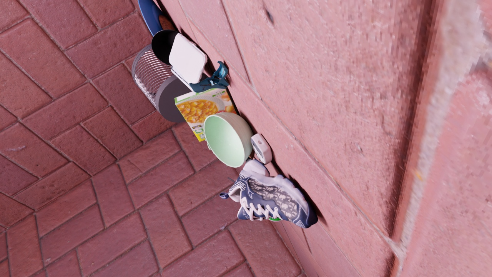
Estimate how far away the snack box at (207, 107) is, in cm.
93.8
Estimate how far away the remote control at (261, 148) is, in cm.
85.1
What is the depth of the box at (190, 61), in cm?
97.3
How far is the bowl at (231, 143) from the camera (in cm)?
91.6
